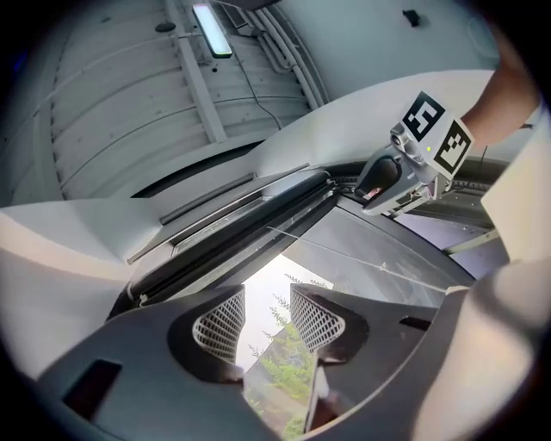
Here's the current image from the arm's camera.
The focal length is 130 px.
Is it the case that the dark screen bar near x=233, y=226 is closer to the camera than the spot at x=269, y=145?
Yes
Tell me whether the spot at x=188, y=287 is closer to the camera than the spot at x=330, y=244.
Yes
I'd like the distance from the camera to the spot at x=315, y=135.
About 459 mm
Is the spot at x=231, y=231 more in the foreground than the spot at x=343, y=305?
No
